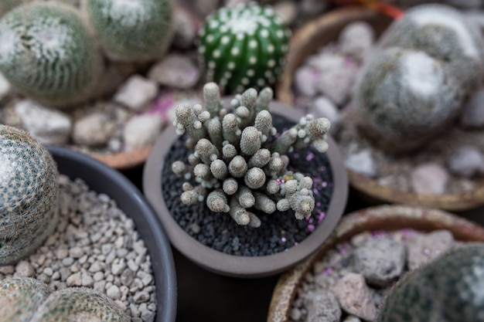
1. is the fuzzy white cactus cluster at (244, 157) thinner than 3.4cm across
No.
